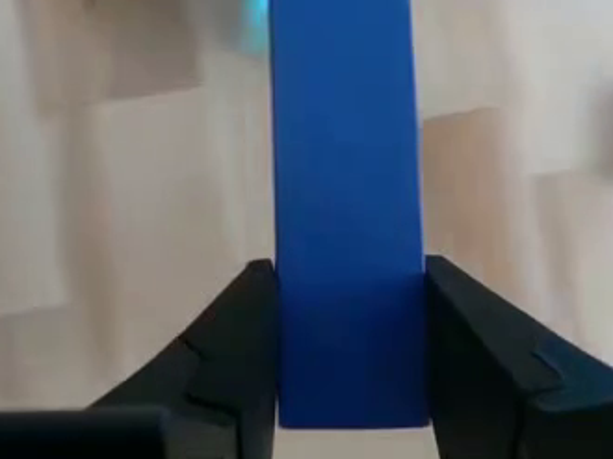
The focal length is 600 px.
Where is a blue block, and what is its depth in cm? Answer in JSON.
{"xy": [342, 80], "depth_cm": 9.6}
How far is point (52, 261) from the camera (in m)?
0.158
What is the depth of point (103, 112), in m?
0.161
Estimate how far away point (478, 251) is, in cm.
17.3
